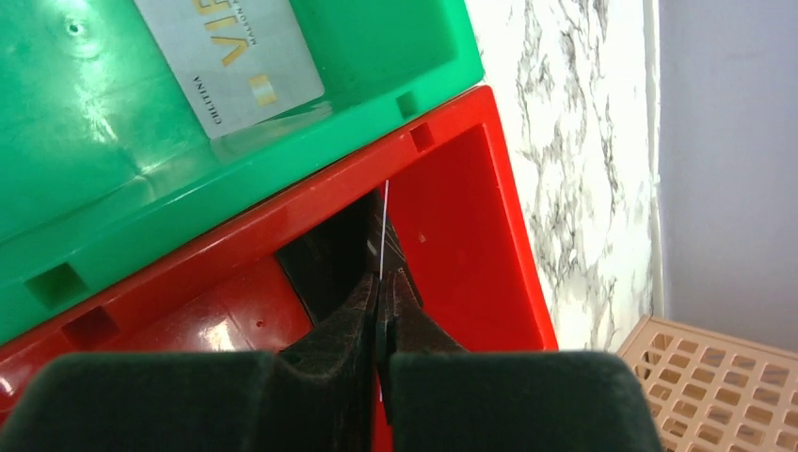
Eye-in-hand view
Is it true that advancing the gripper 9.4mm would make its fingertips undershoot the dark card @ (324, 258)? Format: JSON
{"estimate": true}

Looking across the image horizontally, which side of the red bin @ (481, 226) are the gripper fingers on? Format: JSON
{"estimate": "left"}

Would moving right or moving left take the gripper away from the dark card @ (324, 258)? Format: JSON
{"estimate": "right"}

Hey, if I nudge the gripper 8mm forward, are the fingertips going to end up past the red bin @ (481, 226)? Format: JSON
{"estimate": false}

